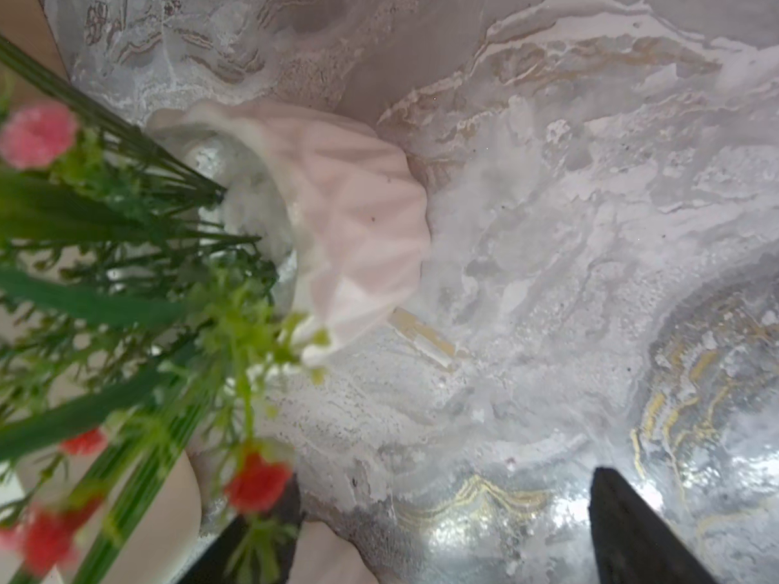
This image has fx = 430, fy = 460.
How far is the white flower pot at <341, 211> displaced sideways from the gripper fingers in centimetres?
3.0 cm to the left
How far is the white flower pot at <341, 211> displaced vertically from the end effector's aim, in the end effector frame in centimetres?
3.9 cm up
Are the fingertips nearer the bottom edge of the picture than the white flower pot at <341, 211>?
yes
